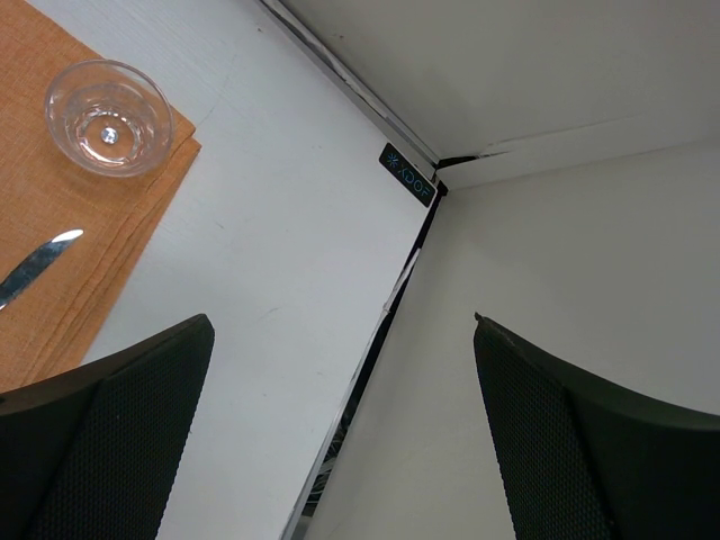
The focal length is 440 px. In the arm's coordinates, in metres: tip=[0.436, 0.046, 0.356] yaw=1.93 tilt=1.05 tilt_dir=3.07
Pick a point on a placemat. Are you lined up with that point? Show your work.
Placemat: pixel (51, 197)
Going straight down, the gripper lands at: (144, 298)
Error right in the image ≈ -0.076 m
Error up in the image ≈ 0.087 m
Image right, in the arm's axes = (cos(yaw), sin(yaw)) = (cos(1.93), sin(1.93)) = (-0.352, 0.936)
Image up, in the arm's axes = (-sin(yaw), cos(yaw)) = (-0.936, -0.352)
Move = error right × image right + error up × image up = -0.076 × (-0.352, 0.936) + 0.087 × (-0.936, -0.352) = (-0.055, -0.102) m
Goal = tip + move = (0.436, 0.046) + (-0.055, -0.102) = (0.381, -0.056) m
Length of the move = √((-0.055)² + (-0.102)²) = 0.116 m
Lined up (within 0.02 m)? 0.116 ≥ 0.02, so no
